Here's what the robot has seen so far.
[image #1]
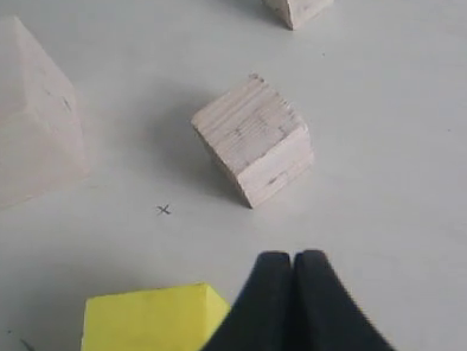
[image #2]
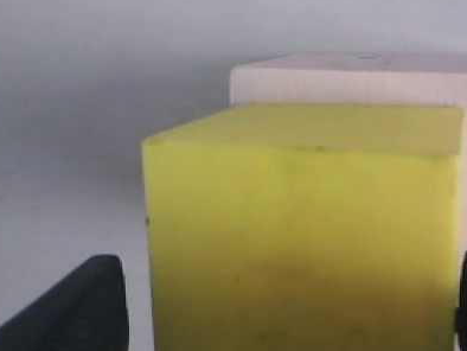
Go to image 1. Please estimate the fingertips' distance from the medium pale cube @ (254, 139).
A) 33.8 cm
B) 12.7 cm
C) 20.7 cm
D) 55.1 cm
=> C
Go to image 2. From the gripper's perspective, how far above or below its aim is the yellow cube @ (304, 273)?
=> up 1.2 cm
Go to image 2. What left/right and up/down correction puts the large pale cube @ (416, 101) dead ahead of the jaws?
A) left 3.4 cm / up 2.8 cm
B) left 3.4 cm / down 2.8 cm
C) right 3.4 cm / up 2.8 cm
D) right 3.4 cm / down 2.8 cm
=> C
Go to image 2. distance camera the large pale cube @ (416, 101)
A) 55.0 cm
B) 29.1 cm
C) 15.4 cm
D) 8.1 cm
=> C
